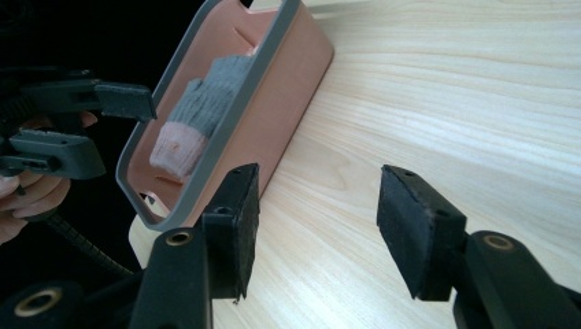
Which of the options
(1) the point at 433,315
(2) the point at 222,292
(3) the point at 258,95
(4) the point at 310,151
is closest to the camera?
(2) the point at 222,292

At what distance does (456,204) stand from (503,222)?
2.7cm

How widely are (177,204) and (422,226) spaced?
220 millimetres

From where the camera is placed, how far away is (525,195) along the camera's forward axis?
0.577ft

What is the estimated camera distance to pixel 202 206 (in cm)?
26.5

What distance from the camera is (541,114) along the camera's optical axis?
0.185m

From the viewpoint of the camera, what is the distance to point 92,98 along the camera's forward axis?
21.5cm

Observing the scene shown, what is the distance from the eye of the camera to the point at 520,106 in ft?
0.639

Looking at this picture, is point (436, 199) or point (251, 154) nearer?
point (436, 199)

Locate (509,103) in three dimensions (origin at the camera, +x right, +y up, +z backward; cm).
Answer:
(14.8, 4.1, -19.9)

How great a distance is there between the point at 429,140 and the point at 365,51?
126 millimetres

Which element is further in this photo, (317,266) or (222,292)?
(317,266)

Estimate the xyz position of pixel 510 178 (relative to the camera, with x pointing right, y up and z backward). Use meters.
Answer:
(0.137, -0.009, -0.184)

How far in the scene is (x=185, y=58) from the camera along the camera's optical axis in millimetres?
397

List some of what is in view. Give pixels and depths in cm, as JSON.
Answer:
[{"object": "grey sock", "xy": [206, 103], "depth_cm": 32.8}]

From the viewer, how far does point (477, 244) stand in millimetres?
65

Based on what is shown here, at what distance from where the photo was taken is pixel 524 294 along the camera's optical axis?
0.052 metres

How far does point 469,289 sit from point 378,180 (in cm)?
17.9
